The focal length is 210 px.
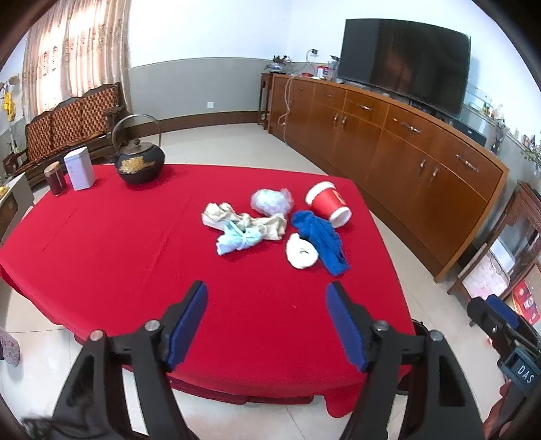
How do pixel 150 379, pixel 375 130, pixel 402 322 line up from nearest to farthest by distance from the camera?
pixel 150 379
pixel 402 322
pixel 375 130

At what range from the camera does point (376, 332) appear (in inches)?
2.67

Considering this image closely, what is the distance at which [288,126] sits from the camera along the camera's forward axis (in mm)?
1927

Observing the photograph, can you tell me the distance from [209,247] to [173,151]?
1.858 m

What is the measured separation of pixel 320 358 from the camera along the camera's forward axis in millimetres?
223

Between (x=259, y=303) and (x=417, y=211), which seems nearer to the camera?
(x=259, y=303)

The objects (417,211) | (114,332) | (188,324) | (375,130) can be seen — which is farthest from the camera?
(375,130)

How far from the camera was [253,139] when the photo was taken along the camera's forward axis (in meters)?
2.139

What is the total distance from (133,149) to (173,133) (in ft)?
7.329

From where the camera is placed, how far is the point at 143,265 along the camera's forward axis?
30.7cm

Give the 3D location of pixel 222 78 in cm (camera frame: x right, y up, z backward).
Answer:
(-53.7, 196.2, -210.6)

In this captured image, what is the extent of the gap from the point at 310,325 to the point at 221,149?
6.253 feet

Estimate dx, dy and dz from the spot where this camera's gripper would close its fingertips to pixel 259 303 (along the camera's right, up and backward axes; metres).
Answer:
(-0.006, -0.069, -0.151)

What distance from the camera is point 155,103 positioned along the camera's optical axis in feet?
6.527

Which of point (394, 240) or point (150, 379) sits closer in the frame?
point (150, 379)

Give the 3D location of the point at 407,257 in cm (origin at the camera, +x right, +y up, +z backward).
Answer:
(84.3, -15.8, -99.9)

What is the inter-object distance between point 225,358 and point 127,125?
2908 mm

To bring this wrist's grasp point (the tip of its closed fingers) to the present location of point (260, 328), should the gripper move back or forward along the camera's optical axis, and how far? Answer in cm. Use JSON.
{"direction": "forward", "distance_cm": 12.2}

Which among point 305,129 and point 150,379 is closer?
point 150,379

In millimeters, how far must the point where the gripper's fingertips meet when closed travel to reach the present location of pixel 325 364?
180

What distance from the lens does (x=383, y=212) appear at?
46.63 inches

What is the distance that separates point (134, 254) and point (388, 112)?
54.01 inches

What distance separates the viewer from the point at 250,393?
0.232m

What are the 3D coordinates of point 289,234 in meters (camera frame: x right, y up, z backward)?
(0.047, -0.007, -0.390)

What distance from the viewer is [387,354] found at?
55 mm

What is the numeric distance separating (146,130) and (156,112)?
0.899ft

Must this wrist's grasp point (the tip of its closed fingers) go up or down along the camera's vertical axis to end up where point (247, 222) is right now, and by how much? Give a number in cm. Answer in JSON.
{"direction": "up", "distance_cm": 4.8}
